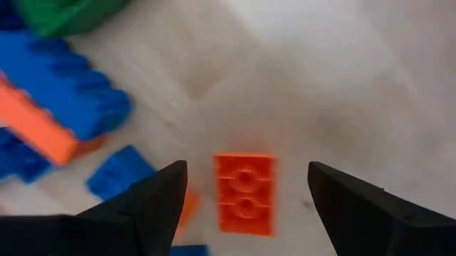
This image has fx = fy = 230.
(1) Grasp planning: width of the small orange block at [244, 192]?
Solution: about 30mm
(2) So how far is the blue block at [71, 96] from the small orange block at [244, 192]?
Solution: about 102mm
(3) camera to the small orange block at [244, 192] distance pls
Solution: about 122mm
